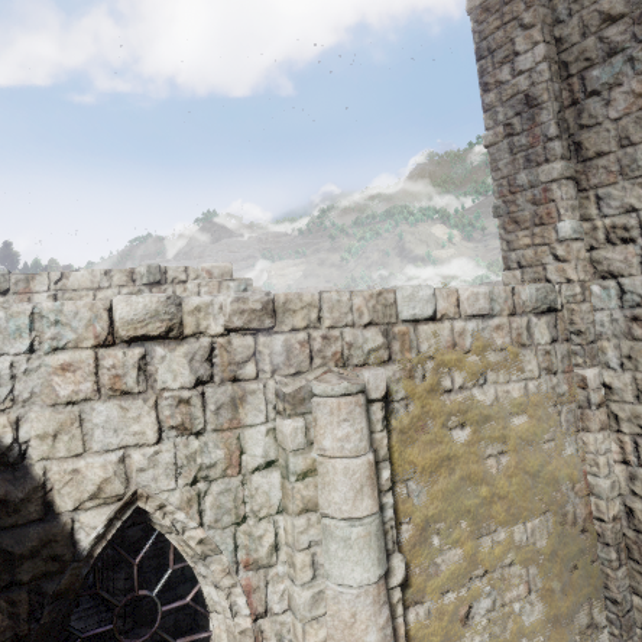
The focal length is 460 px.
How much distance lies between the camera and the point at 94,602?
818cm

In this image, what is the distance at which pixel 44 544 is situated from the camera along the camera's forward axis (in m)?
3.95

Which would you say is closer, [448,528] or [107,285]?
[448,528]

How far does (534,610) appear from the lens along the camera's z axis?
718 cm

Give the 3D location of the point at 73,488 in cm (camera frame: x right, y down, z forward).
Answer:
(-220, 145, 406)

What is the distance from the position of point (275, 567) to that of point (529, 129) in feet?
25.1

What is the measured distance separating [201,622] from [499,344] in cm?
698

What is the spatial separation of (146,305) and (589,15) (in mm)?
8082

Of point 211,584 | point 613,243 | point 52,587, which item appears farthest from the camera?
point 613,243

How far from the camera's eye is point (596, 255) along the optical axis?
25.4ft

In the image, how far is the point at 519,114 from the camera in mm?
8076

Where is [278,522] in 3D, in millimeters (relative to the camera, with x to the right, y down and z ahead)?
(-486, 2081, 5114)

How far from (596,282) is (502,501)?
12.2 ft

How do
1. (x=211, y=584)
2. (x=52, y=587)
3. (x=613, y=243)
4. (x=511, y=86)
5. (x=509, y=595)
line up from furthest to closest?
(x=511, y=86), (x=613, y=243), (x=509, y=595), (x=211, y=584), (x=52, y=587)

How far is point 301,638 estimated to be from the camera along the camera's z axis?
500 cm

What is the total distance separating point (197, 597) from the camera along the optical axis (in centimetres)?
866

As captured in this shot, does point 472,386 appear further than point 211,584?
Yes

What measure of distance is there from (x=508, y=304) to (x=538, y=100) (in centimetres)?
359

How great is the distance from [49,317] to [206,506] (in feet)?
7.76

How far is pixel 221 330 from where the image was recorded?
189 inches

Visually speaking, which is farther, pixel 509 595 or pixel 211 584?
pixel 509 595

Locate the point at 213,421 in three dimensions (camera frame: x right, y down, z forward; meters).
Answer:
(-1.12, 0.99, 4.75)

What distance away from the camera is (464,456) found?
6560 millimetres
